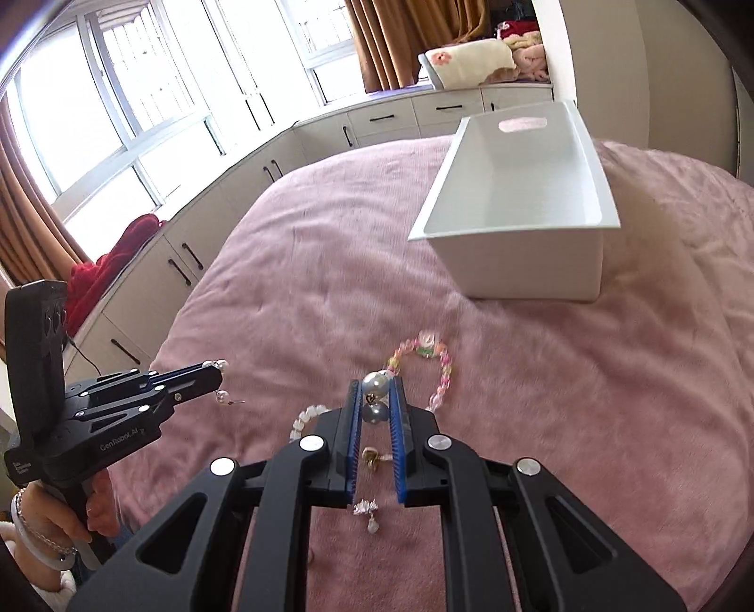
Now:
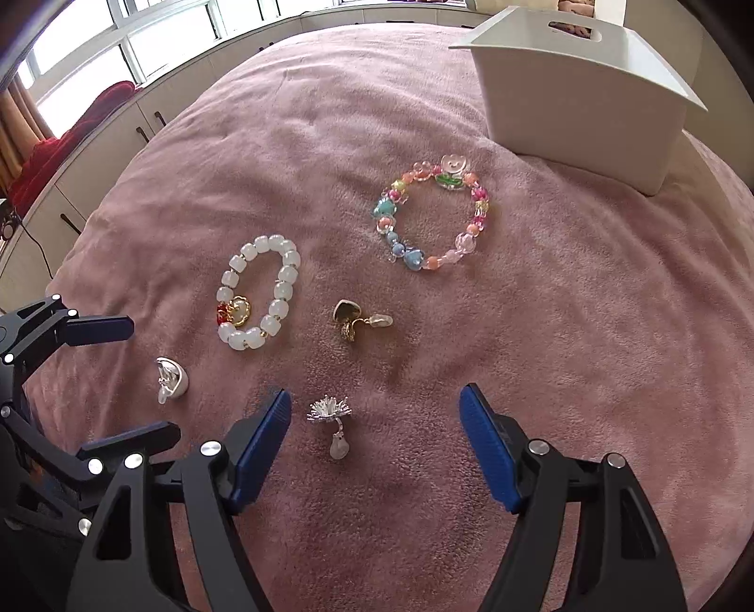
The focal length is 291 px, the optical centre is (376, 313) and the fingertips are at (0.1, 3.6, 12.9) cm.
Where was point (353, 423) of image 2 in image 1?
[379, 513]
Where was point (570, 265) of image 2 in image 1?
[509, 399]
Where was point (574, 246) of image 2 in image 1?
[513, 383]
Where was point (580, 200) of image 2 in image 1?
[525, 335]
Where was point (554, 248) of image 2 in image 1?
[498, 389]
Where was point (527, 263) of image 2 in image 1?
[477, 407]
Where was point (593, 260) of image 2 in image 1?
[529, 389]
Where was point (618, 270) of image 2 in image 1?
[550, 390]
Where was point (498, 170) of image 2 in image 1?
[462, 328]
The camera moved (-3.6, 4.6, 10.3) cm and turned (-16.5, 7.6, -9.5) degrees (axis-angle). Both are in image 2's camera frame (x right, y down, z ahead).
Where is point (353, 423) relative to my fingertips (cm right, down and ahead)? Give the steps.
Match in image 1: (379, 513)
Lens distortion: too large to triangulate
Estimated depth ≈ 12.1 cm
Right of the camera ≈ -1.0 cm
Down from the camera ≈ 4.9 cm
Offset = (right, down, depth) - fingertips = (-1.0, 4.9, 12.1) - (0.1, 3.6, 12.9) = (-1.1, 1.3, -0.8) cm
Would closing now pinch that exact spot? yes
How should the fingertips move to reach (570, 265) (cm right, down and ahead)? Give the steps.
Match in image 1: (509, 399)
Lens distortion: too large to triangulate
Estimated depth ≈ 13.1 cm
Right of the camera ≈ 10.6 cm
Down from the camera ≈ -2.6 cm
Offset = (right, down, depth) - fingertips = (10.6, -2.6, 13.1) - (0.1, 3.6, 12.9) = (10.5, -6.2, 0.2) cm
Would closing now pinch that exact spot? no
